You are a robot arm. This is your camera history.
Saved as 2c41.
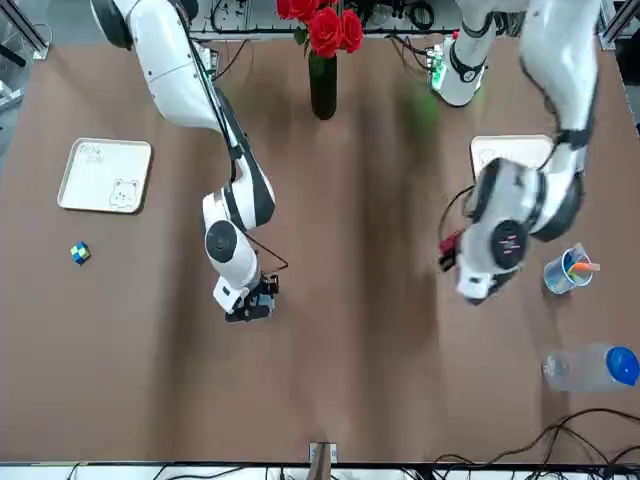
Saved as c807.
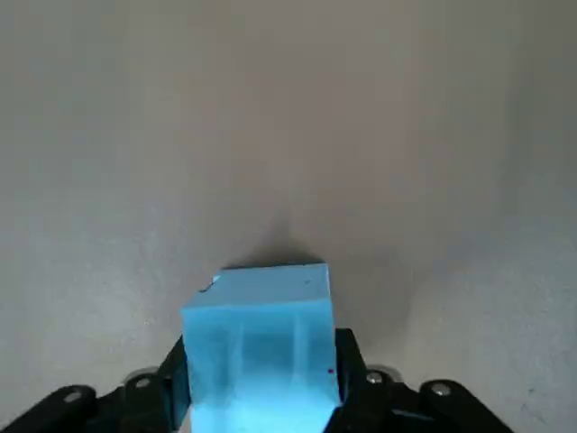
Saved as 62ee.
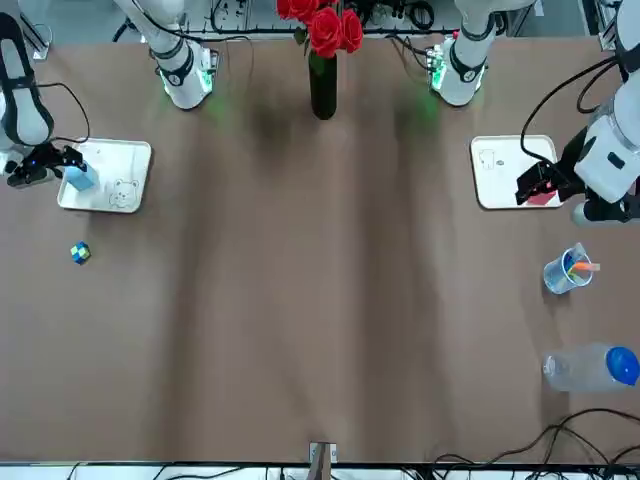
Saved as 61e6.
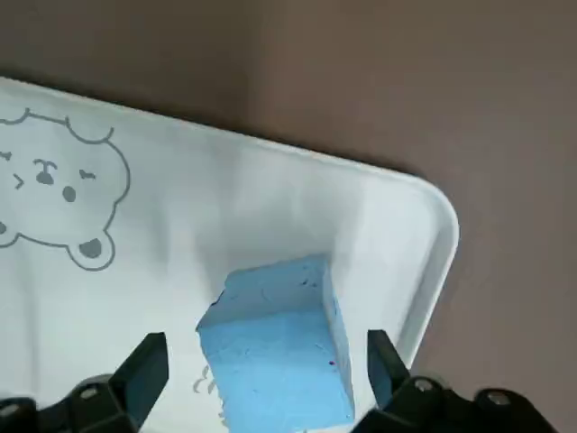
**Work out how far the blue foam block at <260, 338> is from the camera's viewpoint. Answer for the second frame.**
The blue foam block at <260, 338> sits about 12.7 centimeters away.

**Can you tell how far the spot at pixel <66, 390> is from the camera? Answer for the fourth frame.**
The camera is 23.5 centimeters from the spot at pixel <66, 390>.

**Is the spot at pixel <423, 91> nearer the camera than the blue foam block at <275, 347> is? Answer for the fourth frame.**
no

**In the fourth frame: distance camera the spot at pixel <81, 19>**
Depth: 17.8 centimeters.

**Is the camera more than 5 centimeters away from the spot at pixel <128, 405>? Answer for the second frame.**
yes

